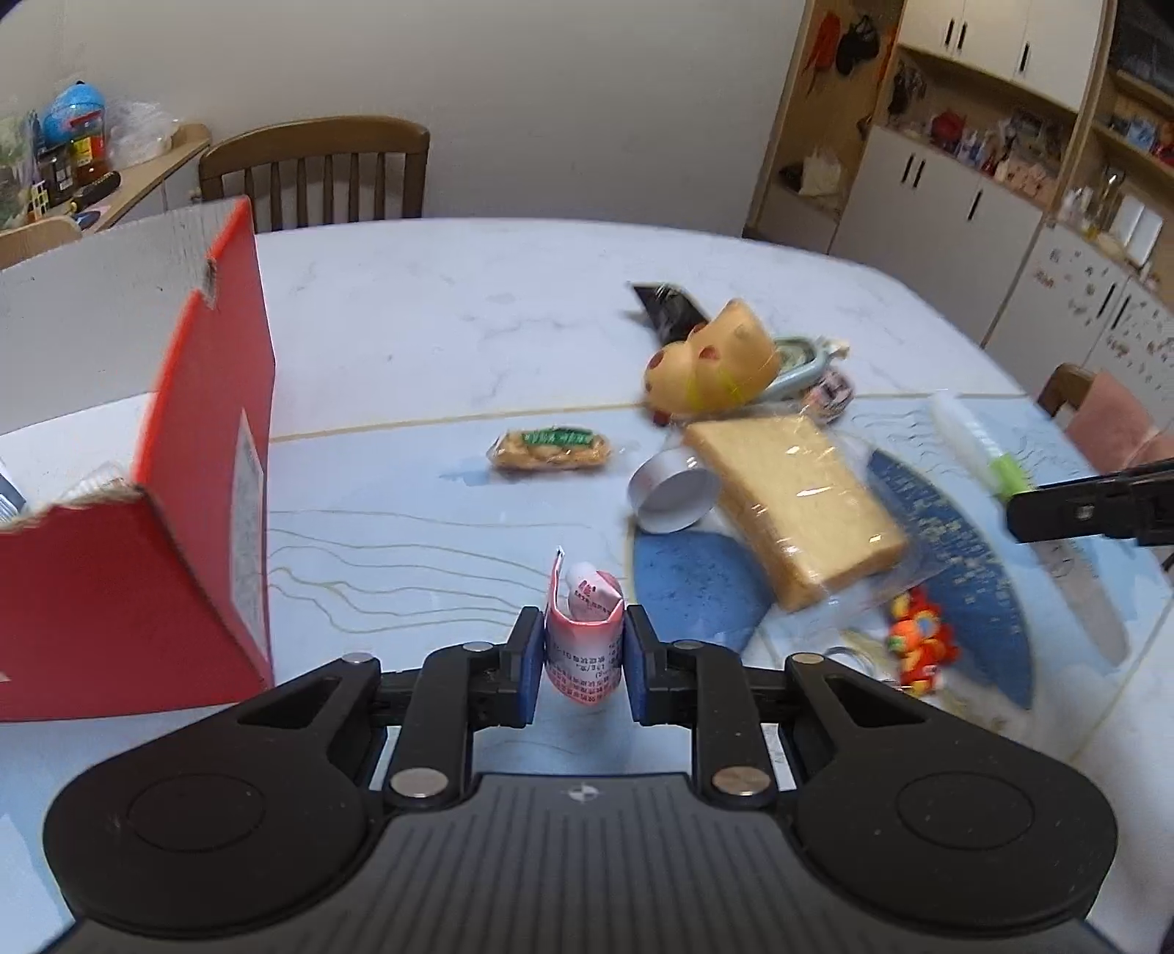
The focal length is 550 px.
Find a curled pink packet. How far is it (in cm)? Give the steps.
Location: (580, 650)
Edges: (546, 625), (622, 628)
Size in the image = √((622 - 546)² + (628 - 625)²) = 76 px
Real size ≈ 2.0 cm
Depth = focal length × real size / size in the image = 550 × 2.0 / 76 = 14.5 cm
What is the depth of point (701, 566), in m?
0.236
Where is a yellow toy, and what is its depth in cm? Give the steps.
Location: (727, 362)
Edges: (687, 340), (734, 408)
Size in the image = √((734 - 687)² + (408 - 340)²) = 83 px
Real size ≈ 4.3 cm
Depth = focal length × real size / size in the image = 550 × 4.3 / 83 = 28.5 cm
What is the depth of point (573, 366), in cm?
32.9
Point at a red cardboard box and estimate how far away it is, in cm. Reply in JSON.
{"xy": [132, 574], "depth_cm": 9.8}
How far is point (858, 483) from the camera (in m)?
0.259
